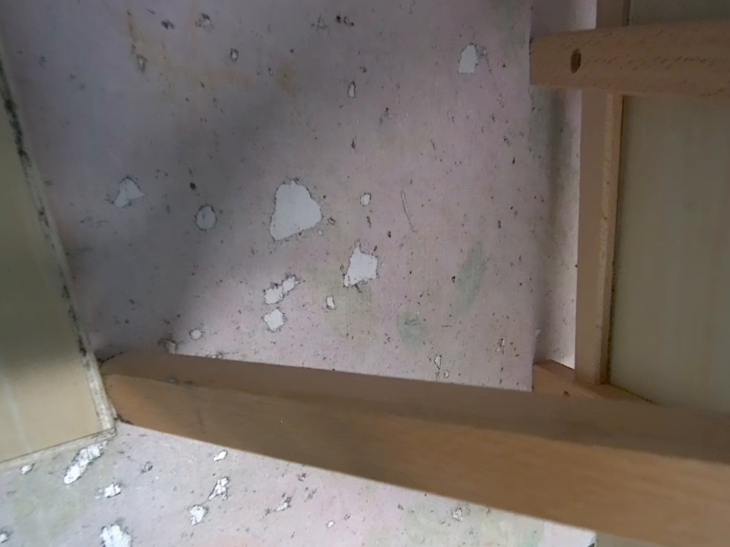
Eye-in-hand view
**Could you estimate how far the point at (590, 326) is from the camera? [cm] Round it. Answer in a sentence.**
The camera depth at the point at (590, 326) is 22 centimeters.

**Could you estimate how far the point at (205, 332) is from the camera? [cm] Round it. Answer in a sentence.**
From where the picture was taken, the point at (205, 332) is about 16 centimeters away.

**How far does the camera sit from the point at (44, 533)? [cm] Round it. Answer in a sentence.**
In this image, the depth of the point at (44, 533) is roughly 14 centimeters.

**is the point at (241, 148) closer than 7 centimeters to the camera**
No.

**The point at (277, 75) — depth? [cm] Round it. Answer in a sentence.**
The point at (277, 75) appears at a camera distance of 17 centimeters.

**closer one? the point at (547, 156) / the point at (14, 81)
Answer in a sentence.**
For the point at (547, 156) versus the point at (14, 81), closer to the camera is the point at (14, 81).

